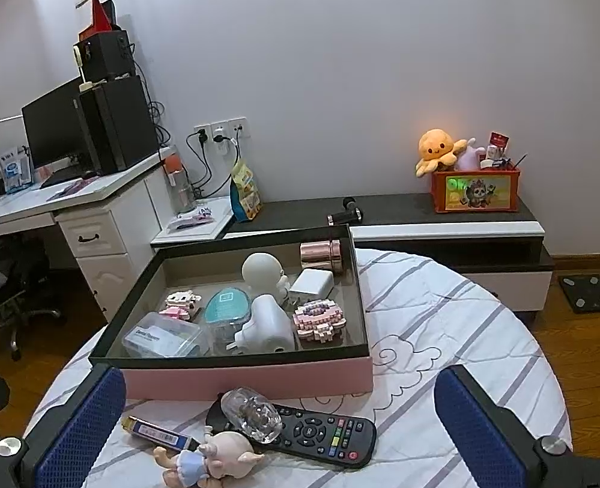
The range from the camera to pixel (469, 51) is 1161 mm.
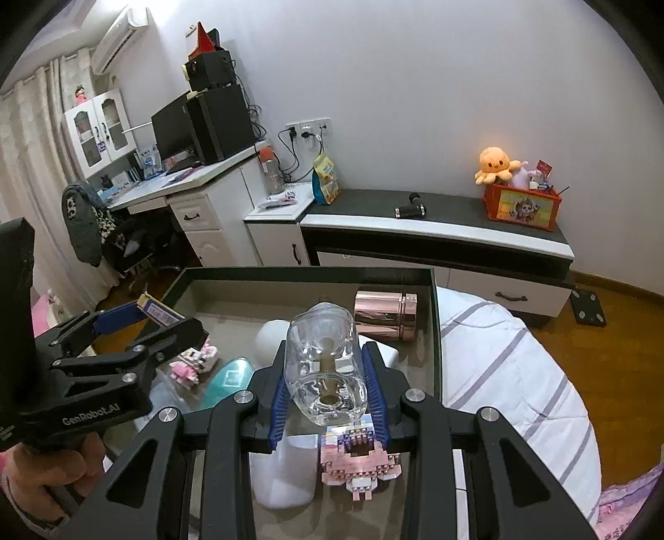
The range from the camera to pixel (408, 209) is 930 mm.
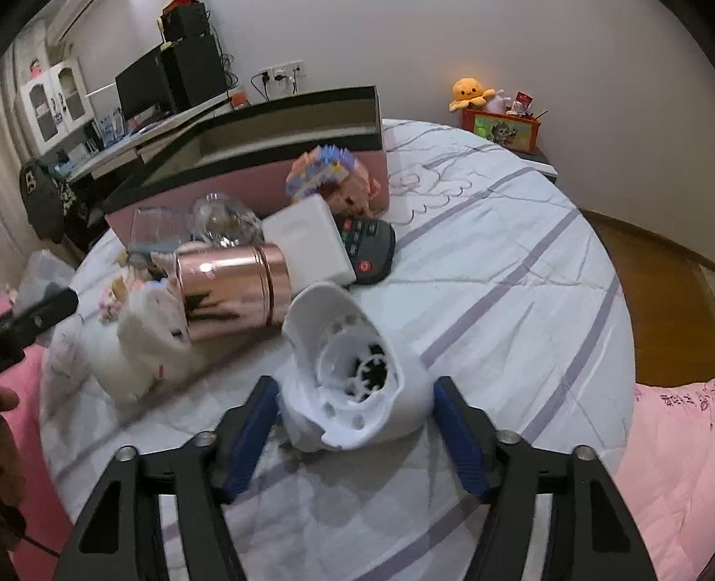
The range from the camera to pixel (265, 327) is 147 mm.
